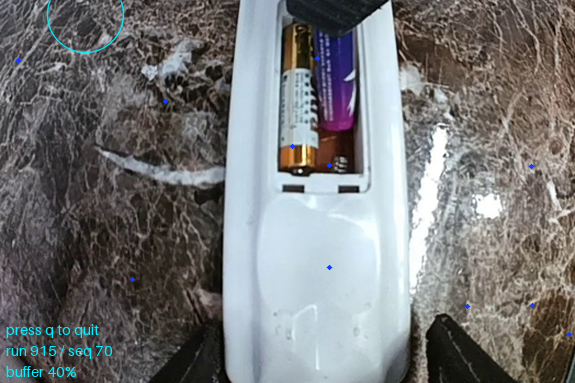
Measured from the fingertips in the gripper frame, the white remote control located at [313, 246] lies 0 in to the left, 1 in up and 0 in forward.
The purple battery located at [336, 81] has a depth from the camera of 4 in.
